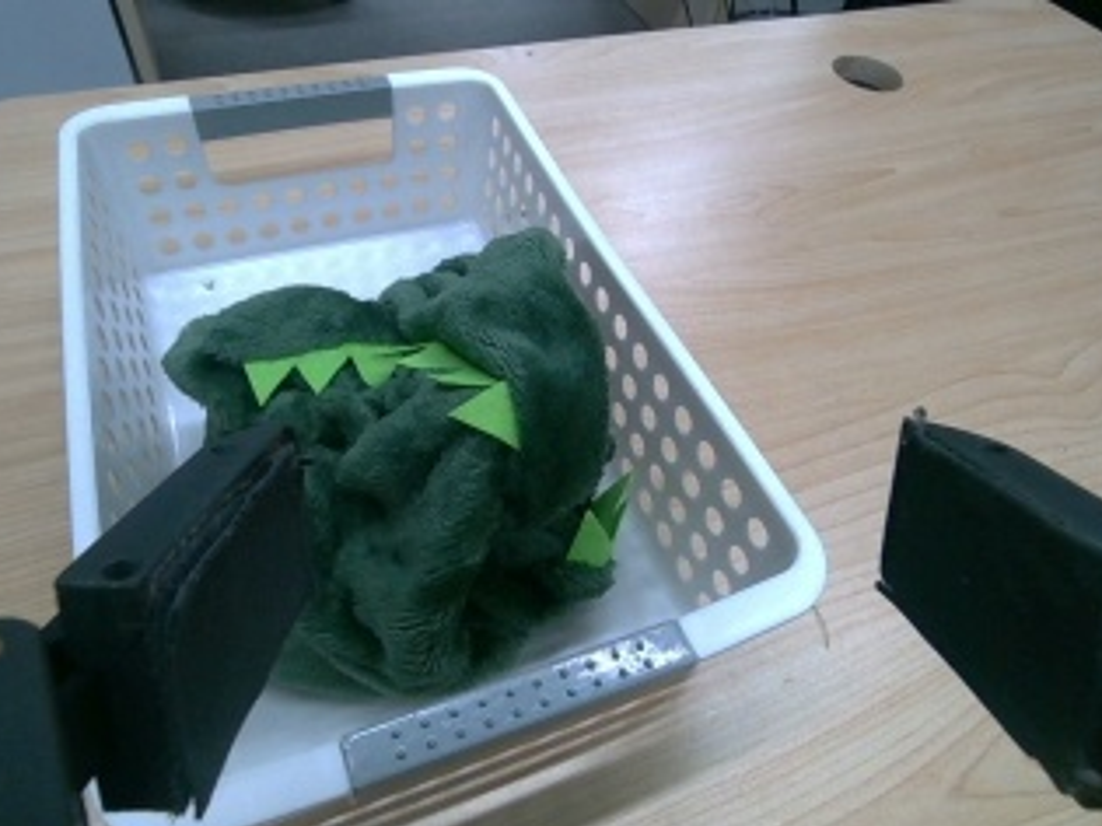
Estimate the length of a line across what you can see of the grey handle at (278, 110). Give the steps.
Physical span ≈ 7.7 cm
Edge pixels: (196, 119), (390, 98)
Span in the image = √((390 − 196)² + (119 − 98)²) = 195 px
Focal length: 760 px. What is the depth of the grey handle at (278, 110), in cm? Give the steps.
Depth = focal length × physical span / span in the image = 760 × 7.7 / 195 = 30.0 cm
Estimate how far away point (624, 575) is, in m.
0.263
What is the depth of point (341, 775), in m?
0.151
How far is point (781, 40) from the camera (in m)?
0.537
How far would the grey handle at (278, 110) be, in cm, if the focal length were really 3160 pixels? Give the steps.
Depth = focal length × physical span / span in the image = 3160 × 7.7 / 195 = 124.8 cm
